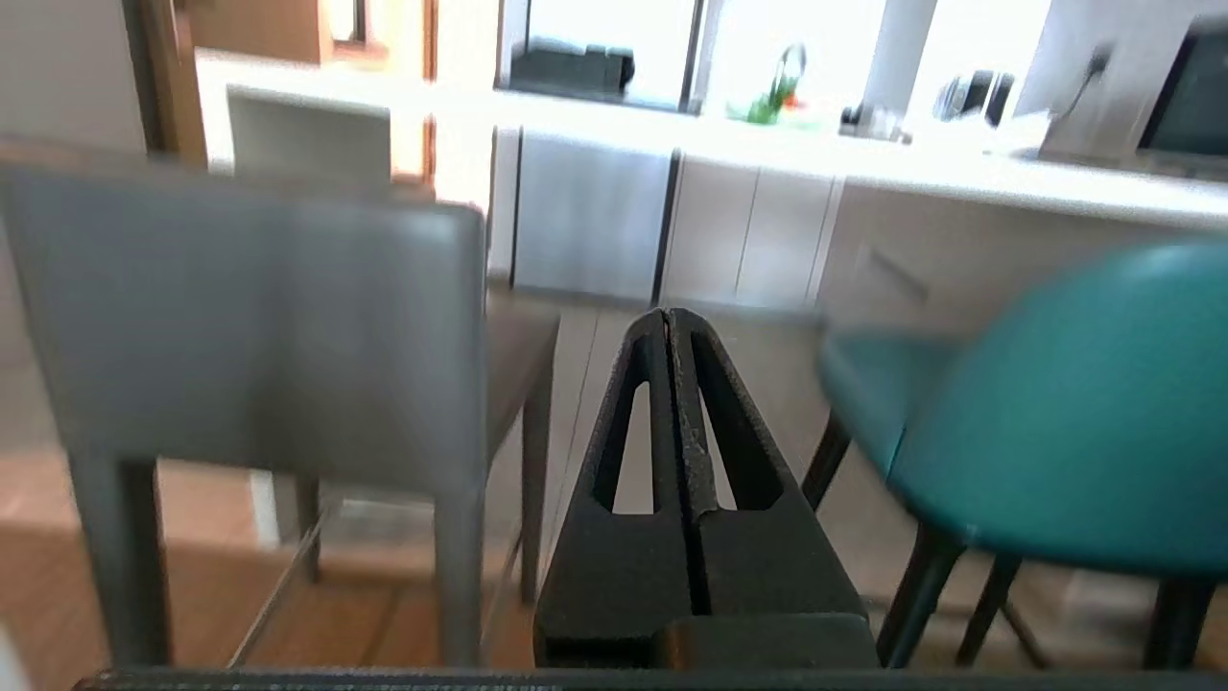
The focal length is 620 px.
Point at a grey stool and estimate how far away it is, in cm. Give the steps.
Pixel: (249, 317)
Opposite edges: (54, 413), (488, 414)
Span in pixels = sqrt((488 - 54)^2 + (414 - 413)^2) = 434 px
Physical span ≈ 35.9 cm
Distance from the camera = focal length * physical span / span in pixels = 620 * 35.9 / 434 = 51.3 cm
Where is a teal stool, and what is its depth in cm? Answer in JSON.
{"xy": [1074, 412], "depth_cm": 47.7}
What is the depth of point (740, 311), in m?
2.806
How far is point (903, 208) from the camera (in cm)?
198.1
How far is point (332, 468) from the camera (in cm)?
51.8
